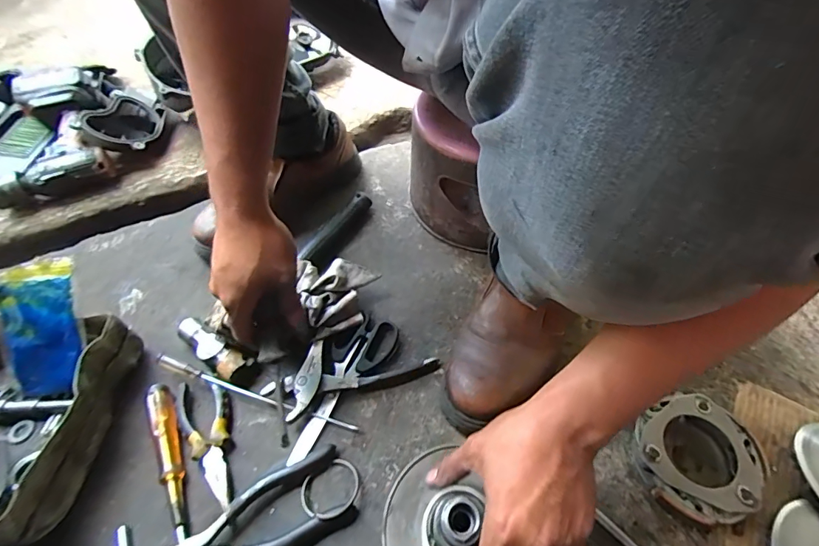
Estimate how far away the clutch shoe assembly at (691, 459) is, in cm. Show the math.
Opposite edges: (634, 462), (766, 462)
Actual span across the view ≈ 12.9 cm
Span in the image = 766 - 634 = 132 px
Focal length ≈ 440 px
Distance = focal length × actual span / span in the image = 440 × 12.9 / 132 = 43.0 cm
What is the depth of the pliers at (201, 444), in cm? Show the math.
Opposite edges: (219, 387), (223, 510)
Actual span across the view ≈ 12.8 cm
Span in the image = √((223 - 219)² + (510 - 387)²) = 123 px
Distance = focal length × actual span / span in the image = 440 × 12.8 / 123 = 45.8 cm
